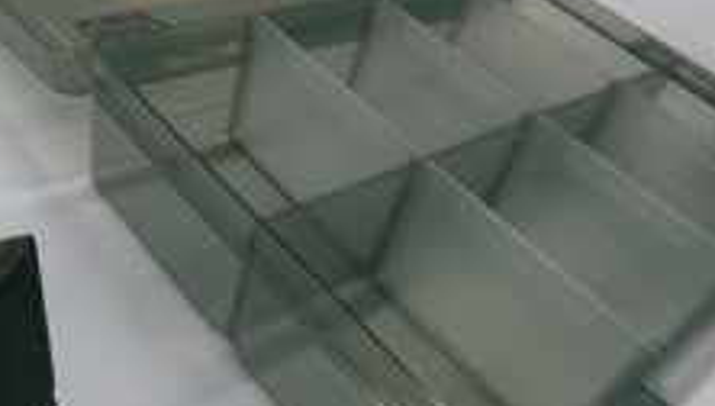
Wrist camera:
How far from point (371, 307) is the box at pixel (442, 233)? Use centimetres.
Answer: Approx. 2.9 centimetres
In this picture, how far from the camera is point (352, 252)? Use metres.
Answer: Approx. 0.166 metres
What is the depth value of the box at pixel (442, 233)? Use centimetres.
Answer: Approx. 16.2 centimetres
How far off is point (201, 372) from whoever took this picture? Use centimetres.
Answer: Approx. 14.9 centimetres
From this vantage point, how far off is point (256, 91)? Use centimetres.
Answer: Approx. 19.5 centimetres
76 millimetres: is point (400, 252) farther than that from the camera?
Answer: Yes
